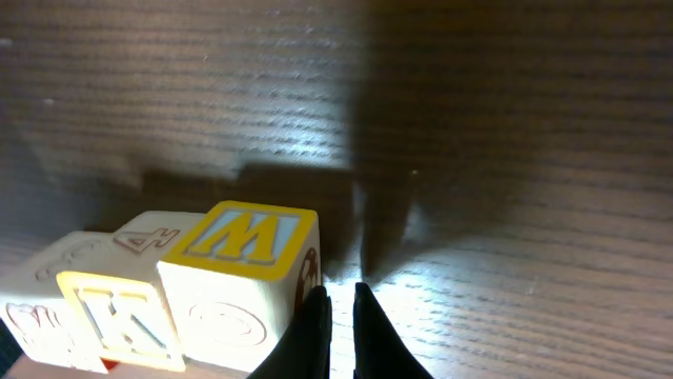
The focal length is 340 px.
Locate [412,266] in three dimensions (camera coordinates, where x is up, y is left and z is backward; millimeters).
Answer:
(-22, -22, -94)

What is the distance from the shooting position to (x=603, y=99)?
0.220 feet

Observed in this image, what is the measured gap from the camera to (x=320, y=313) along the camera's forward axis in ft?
0.251

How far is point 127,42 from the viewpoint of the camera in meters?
0.086

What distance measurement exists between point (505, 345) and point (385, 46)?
0.293 ft

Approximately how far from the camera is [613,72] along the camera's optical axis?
0.065 metres

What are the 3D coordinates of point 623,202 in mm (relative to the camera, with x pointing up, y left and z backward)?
(-3, -64, -74)

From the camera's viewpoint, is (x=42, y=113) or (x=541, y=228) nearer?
(x=541, y=228)

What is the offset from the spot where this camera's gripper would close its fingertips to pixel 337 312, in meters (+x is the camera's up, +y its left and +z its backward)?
(-0.005, -0.001, -0.013)

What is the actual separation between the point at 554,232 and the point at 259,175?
0.247 feet

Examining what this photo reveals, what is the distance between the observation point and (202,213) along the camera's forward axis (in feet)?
0.340

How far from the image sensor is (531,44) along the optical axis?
0.066m

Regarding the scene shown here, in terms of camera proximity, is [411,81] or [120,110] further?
[120,110]

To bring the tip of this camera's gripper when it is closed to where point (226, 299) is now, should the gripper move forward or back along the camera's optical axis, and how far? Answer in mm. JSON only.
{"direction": "back", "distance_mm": 22}

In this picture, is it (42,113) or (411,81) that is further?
(42,113)

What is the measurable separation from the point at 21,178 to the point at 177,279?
0.288 ft

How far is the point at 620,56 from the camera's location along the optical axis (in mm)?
64

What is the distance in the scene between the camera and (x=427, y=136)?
0.257 feet

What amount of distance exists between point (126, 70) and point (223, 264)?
0.192ft

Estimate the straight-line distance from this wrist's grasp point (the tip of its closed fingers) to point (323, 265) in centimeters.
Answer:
1.4

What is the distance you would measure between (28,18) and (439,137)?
0.110 meters

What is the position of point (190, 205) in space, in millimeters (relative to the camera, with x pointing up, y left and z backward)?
(-5, 43, -104)

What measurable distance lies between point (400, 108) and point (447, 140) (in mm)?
13

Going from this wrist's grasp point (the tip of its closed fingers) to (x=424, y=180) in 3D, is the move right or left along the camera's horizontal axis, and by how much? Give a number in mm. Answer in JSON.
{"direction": "right", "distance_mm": 22}

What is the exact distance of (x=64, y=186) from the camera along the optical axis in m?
0.113
